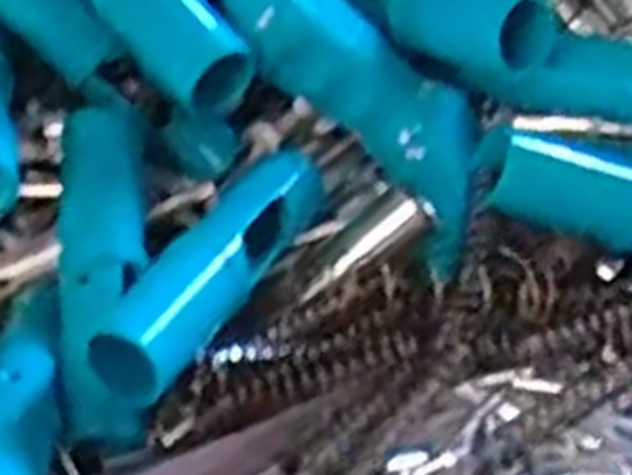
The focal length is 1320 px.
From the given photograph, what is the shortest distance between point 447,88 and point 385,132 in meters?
0.030

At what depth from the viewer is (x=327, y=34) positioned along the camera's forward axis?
1.566 ft

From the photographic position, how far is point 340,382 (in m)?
0.448

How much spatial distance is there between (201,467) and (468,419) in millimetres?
90

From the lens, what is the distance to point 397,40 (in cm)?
50.7

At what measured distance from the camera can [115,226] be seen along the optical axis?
455 millimetres

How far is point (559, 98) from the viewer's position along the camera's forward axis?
19.38 inches

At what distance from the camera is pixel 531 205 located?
462 millimetres

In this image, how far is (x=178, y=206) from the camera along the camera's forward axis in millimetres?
487

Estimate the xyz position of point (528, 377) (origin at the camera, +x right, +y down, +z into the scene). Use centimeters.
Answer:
(7.1, 4.7, 44.7)

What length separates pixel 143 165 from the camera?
0.499 metres

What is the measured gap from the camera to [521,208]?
18.20 inches

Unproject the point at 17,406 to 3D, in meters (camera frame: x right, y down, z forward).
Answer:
(-0.096, 0.054, 0.413)

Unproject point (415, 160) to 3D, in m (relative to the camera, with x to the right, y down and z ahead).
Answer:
(0.037, -0.029, 0.501)
